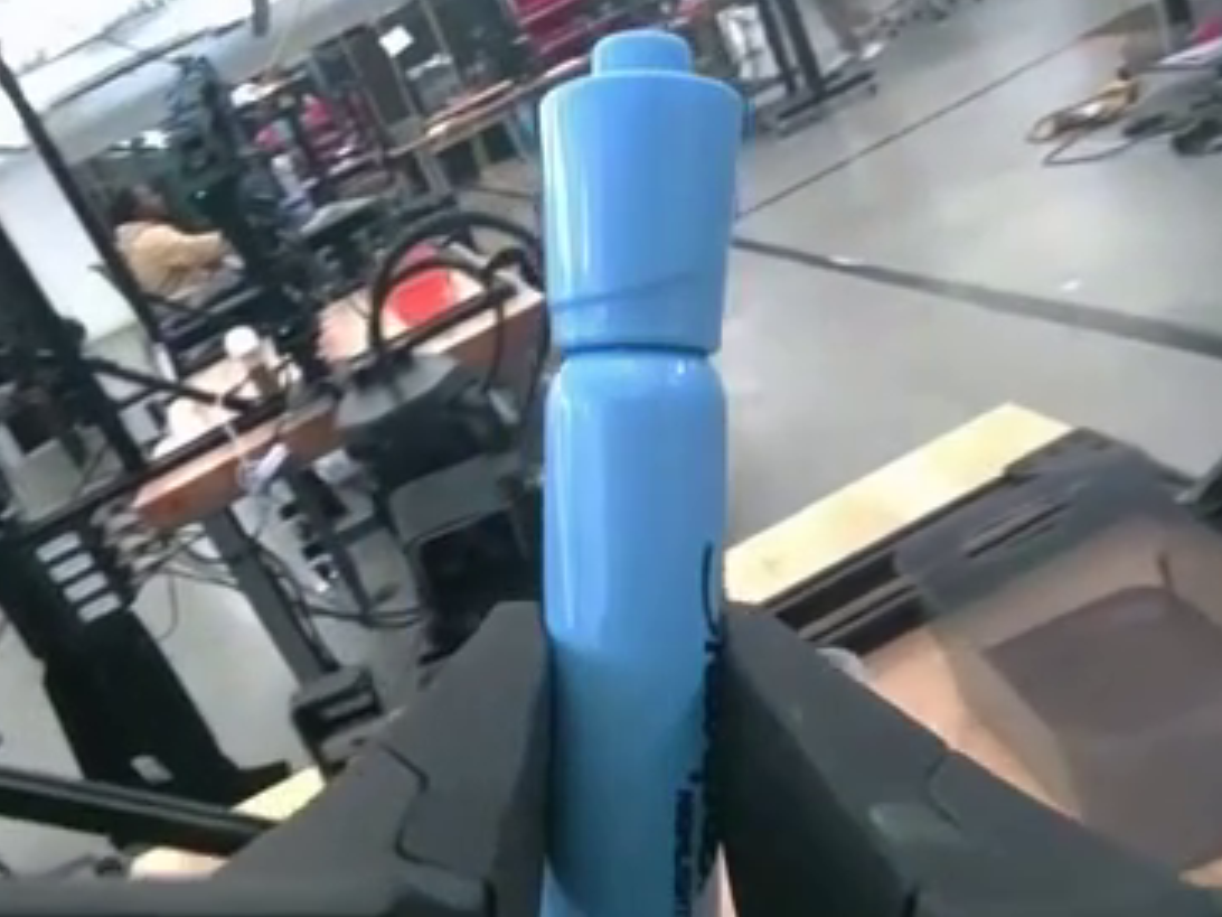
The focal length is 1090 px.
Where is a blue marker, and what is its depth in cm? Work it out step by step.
Location: (642, 125)
Edges: (543, 565), (718, 567)
Apparent size = √((718 - 543)² + (567 - 565)²) = 175 px
Real size ≈ 1.6 cm
Distance from the camera = focal length × real size / apparent size = 1090 × 1.6 / 175 = 10.0 cm
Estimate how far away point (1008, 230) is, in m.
3.569
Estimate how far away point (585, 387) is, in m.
0.096
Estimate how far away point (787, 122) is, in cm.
551.0
